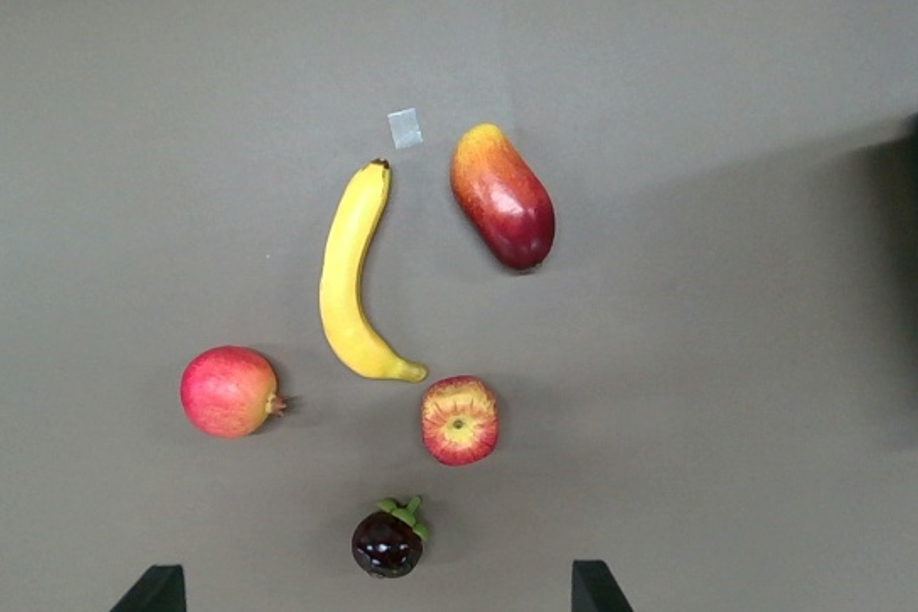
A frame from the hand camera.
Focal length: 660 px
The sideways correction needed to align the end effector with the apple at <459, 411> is 38 mm right.
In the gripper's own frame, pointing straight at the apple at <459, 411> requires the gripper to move down.
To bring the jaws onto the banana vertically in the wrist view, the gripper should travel 20 mm up.
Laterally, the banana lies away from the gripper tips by 50 mm left.
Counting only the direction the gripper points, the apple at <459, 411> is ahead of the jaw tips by 367 mm.
